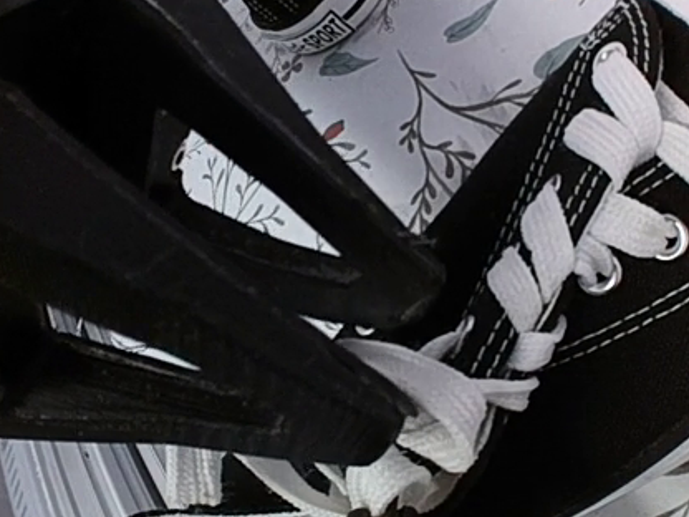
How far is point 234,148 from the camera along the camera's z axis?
8.7 centimetres

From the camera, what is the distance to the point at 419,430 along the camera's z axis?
89mm

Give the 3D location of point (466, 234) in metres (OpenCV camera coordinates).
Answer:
(0.028, -0.006, 0.130)

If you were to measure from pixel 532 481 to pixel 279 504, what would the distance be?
0.190 ft

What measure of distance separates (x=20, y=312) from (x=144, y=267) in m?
0.037

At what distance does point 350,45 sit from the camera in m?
0.228

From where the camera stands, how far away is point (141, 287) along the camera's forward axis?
6.1 centimetres

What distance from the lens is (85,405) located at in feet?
0.276

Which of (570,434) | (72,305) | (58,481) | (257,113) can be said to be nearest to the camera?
(72,305)

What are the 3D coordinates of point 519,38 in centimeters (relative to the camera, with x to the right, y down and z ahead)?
(5.8, -7.3, 17.2)

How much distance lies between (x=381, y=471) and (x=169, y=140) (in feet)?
0.228

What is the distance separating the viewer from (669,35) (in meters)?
0.099

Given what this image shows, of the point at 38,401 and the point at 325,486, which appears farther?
the point at 325,486

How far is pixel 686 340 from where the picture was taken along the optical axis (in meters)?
0.094

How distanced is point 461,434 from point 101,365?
60 mm

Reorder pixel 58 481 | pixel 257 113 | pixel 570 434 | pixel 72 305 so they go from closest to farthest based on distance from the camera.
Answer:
1. pixel 72 305
2. pixel 257 113
3. pixel 570 434
4. pixel 58 481

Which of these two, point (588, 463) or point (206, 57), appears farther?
point (588, 463)

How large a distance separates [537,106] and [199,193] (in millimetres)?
184

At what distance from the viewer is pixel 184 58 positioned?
0.081 metres

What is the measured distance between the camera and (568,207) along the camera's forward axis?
10.0 centimetres

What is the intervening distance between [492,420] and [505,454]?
0.069 feet

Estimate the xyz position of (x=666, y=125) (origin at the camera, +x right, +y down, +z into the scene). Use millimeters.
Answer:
(62, -26, 95)
